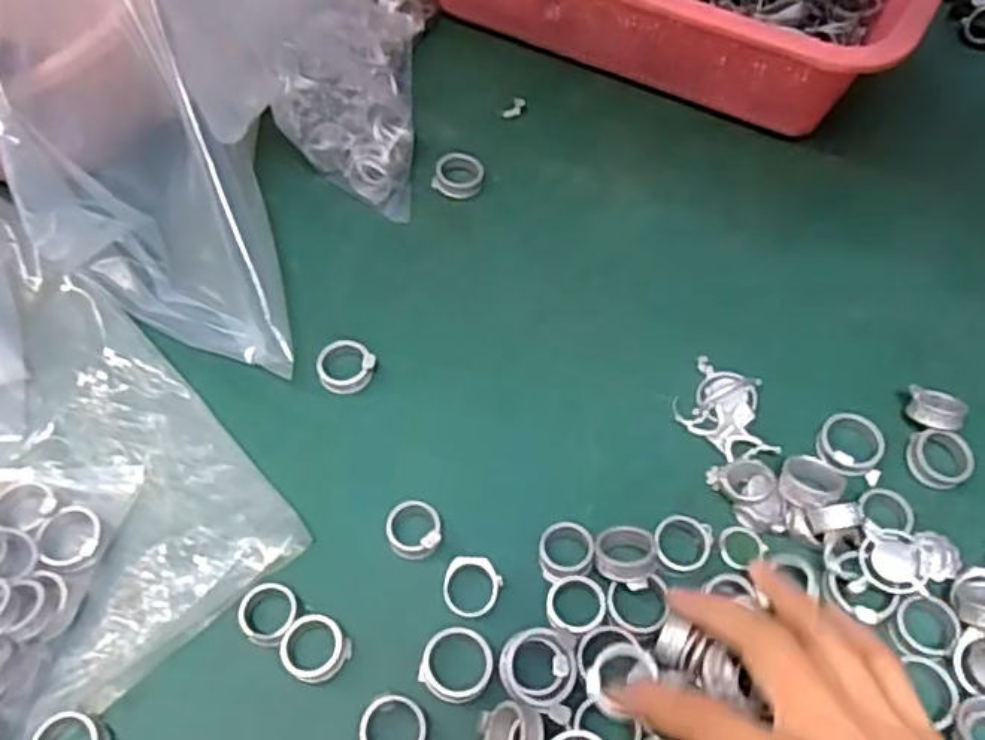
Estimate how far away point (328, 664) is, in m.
0.319
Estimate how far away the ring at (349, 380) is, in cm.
39.2
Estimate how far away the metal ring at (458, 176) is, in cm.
45.8
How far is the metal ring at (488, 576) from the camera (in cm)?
33.5
